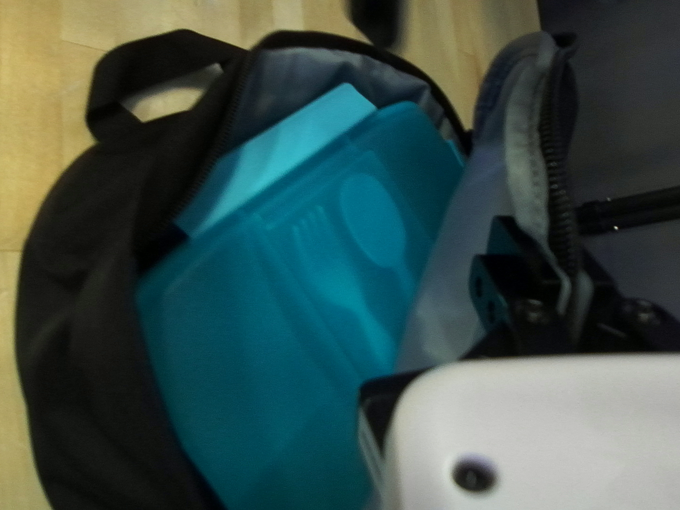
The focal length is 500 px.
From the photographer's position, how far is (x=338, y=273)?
0.241 m

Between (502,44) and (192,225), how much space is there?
0.500 meters

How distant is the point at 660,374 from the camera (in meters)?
0.079

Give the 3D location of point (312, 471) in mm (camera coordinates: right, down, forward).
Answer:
(-12, 95, 219)

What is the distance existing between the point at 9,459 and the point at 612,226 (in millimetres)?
744

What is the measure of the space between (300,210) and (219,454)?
0.109 m

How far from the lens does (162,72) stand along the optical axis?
0.977 ft

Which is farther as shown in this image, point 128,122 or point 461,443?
point 128,122

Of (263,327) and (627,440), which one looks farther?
(263,327)

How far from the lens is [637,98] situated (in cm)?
69.2

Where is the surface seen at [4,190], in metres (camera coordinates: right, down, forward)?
(-0.166, -0.032, 0.243)

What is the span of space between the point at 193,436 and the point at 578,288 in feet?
0.482

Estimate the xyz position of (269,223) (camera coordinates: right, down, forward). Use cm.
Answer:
(-3.1, -1.4, 22.0)

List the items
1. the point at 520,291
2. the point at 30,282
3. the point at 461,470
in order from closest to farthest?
the point at 461,470 < the point at 520,291 < the point at 30,282

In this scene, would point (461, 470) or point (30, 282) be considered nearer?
point (461, 470)

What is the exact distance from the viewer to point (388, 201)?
26.6cm

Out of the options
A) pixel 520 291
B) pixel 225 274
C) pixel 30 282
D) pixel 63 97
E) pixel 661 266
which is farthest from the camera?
pixel 661 266

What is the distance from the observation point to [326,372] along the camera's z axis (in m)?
0.230

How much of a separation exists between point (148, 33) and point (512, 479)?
1.054 ft

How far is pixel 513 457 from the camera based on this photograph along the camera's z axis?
0.067 metres

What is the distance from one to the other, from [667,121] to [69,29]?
0.710 metres

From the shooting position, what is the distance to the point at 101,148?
256mm

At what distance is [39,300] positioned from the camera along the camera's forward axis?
0.728ft
